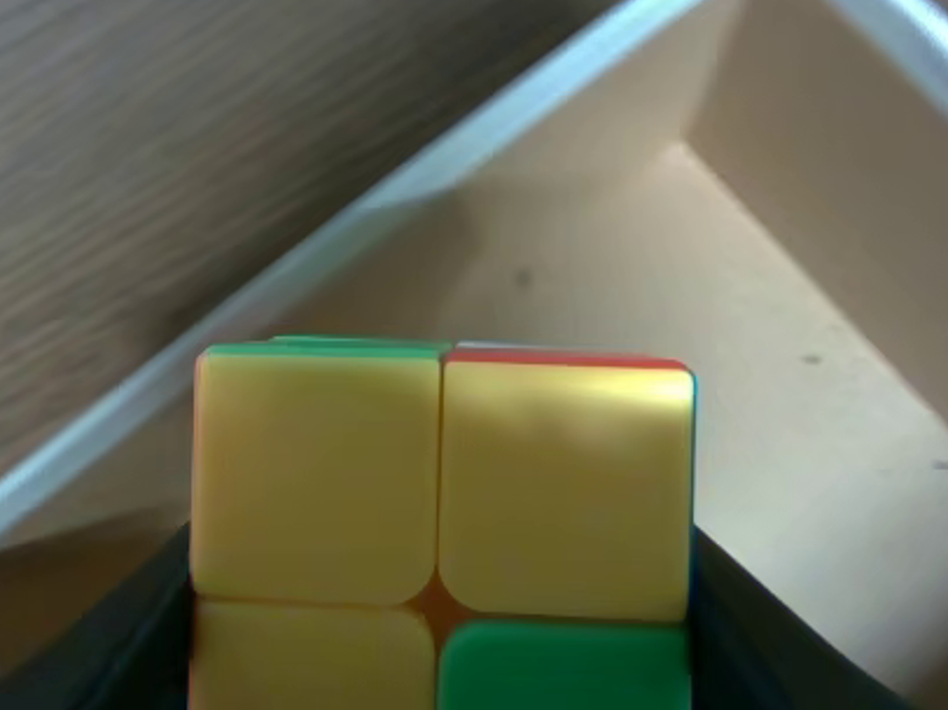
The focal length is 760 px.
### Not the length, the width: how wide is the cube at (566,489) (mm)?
Looks like 24 mm.

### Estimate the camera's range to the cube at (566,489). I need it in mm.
75 mm or so.

